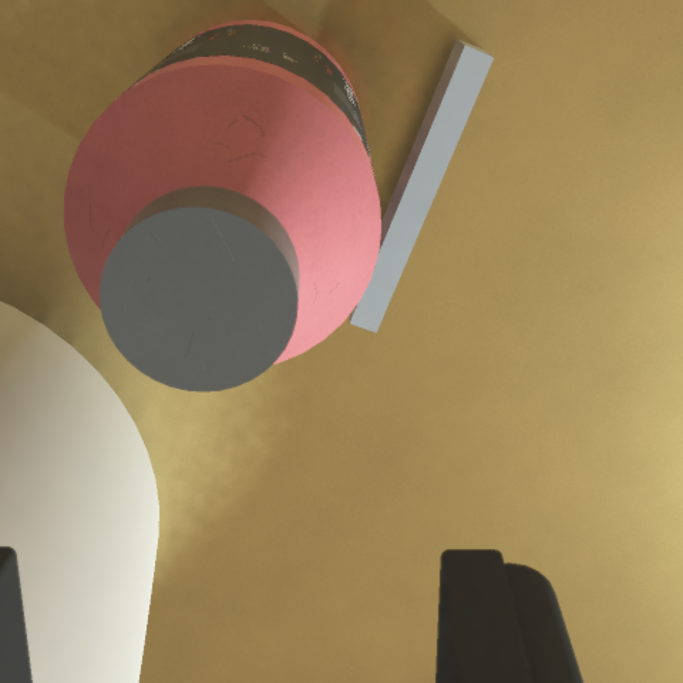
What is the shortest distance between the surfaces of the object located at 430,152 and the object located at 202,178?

about 13 millimeters

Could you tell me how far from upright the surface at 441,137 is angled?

about 90°

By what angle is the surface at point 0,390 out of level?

about 86°

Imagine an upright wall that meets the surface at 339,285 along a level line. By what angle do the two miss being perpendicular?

about 58°

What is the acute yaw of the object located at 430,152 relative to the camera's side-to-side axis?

about 69°

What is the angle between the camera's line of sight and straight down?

about 23°

